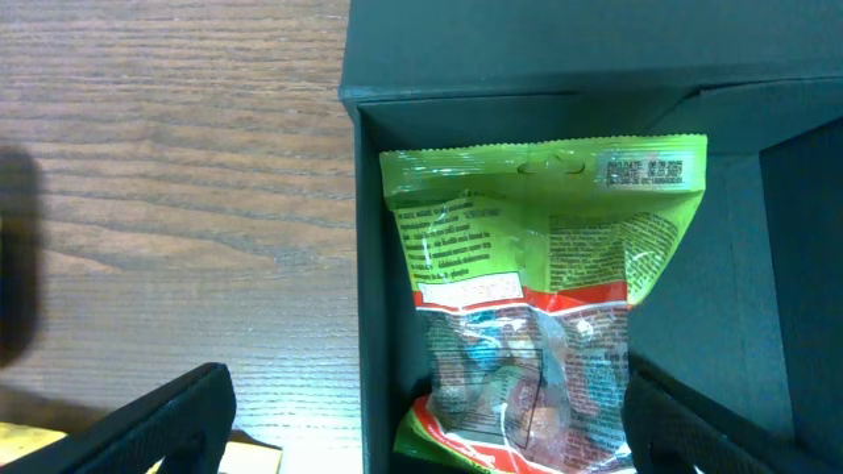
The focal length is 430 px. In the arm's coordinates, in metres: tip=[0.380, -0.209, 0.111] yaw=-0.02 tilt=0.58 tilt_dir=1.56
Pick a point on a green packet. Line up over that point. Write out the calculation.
Green packet: at (543, 224)
Spot straight below the gripper: (423, 339)
Gap right in the picture ≈ 0.049 m
Gap up in the picture ≈ 0.050 m
Picture right, in the arm's axes = (cos(yaw), sin(yaw)) = (cos(-0.02), sin(-0.02)) = (1.000, -0.020)
Picture up, in the arm's axes = (-sin(yaw), cos(yaw)) = (0.020, 1.000)
Move = gap right * picture right + gap up * picture up = 0.049 * (1.000, -0.020) + 0.050 * (0.020, 1.000) = (0.050, 0.049) m
New position = tip + move = (0.380, -0.209) + (0.050, 0.049) = (0.430, -0.160) m
Distance to move = sqrt(0.050^2 + 0.049^2) = 0.070 m
Lined up already (within 0.02 m)? 0.070 >= 0.02, so no
